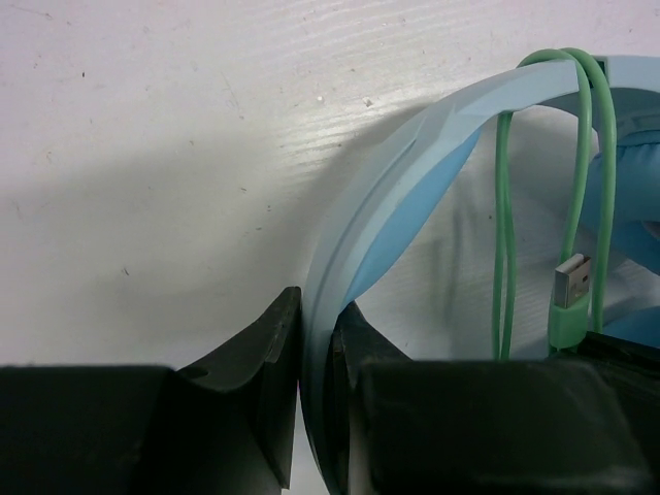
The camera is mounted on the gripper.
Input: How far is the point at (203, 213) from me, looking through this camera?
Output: 17.3cm
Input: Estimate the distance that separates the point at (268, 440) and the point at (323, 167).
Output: 12.5cm
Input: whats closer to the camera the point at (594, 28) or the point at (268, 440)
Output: the point at (268, 440)
